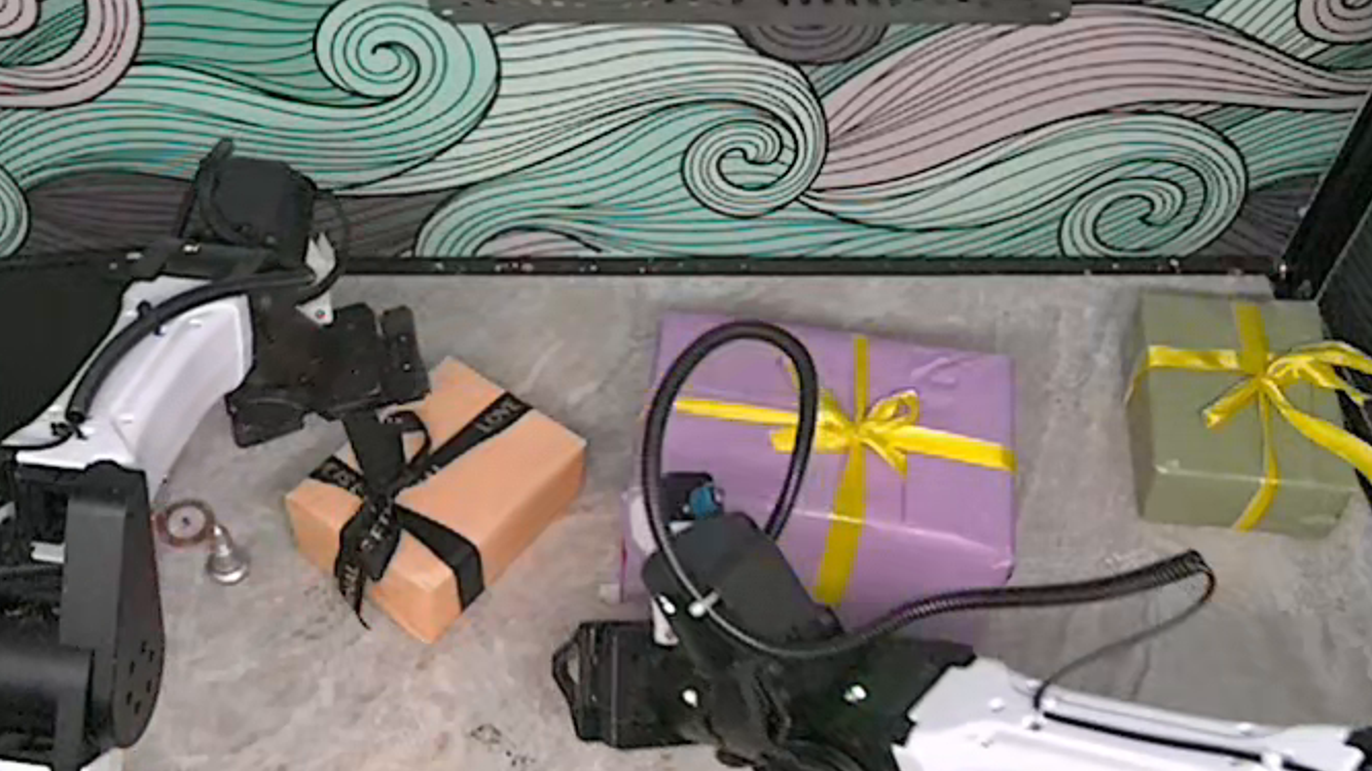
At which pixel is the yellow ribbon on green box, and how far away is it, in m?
(1280, 387), 1.062 m
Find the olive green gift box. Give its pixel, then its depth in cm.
(1239, 408), 105.6 cm
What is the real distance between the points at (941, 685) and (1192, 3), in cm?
68.3
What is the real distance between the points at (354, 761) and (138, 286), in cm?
35.1
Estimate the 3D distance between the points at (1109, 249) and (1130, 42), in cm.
22.0
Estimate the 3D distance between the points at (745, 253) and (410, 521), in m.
0.430
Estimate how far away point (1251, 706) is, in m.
0.989
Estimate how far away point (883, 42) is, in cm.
112.7
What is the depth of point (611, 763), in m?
0.956
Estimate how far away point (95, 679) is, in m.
0.633
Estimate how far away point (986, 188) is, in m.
1.232
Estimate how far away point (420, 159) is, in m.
1.196
